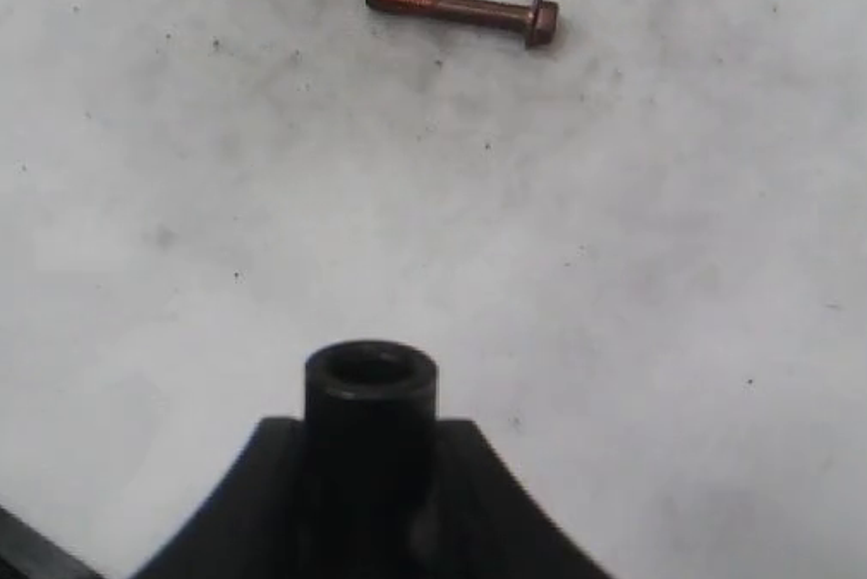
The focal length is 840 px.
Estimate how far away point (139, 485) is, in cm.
32.1
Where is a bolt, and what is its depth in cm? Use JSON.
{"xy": [533, 21], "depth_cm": 30.9}
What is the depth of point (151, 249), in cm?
33.3
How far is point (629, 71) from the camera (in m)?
0.318
